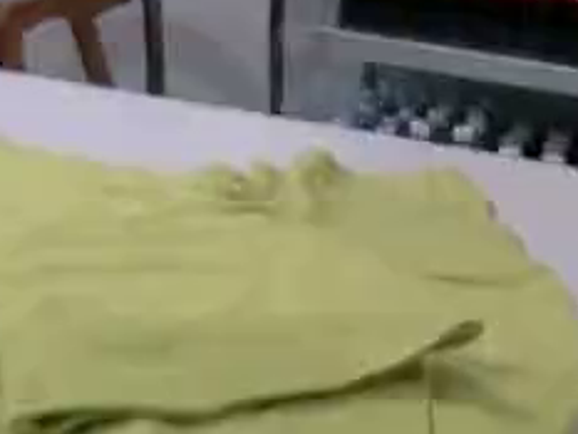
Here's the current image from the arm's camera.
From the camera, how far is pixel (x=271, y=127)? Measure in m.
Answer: 0.624
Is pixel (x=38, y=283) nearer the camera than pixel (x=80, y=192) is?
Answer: yes
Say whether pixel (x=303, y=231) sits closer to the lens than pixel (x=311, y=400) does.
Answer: no
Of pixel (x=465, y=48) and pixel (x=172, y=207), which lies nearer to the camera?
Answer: pixel (x=172, y=207)
